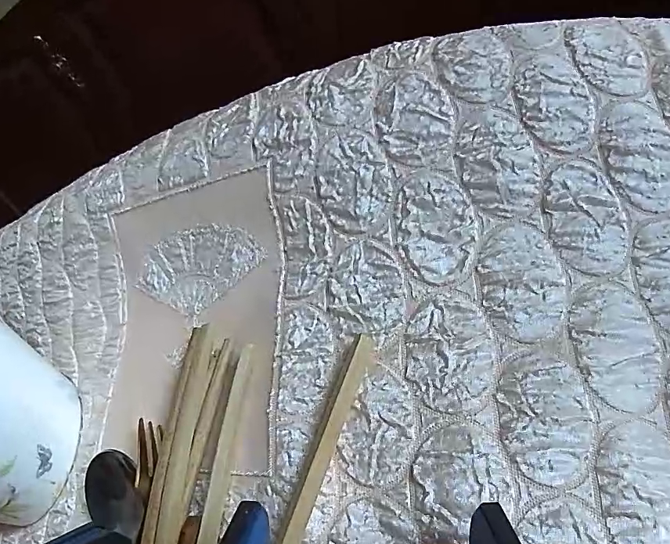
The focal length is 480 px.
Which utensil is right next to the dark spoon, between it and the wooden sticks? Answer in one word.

Fork

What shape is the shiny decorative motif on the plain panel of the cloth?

It is shaped like an open hand fan.

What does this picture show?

A shiny, pale textured cloth lies on a dark surface, with several wooden sticks, a dark spoon, a brown fork and part of a white object with a printed design near the bottom and left edges.

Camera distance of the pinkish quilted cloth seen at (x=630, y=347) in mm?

130 mm

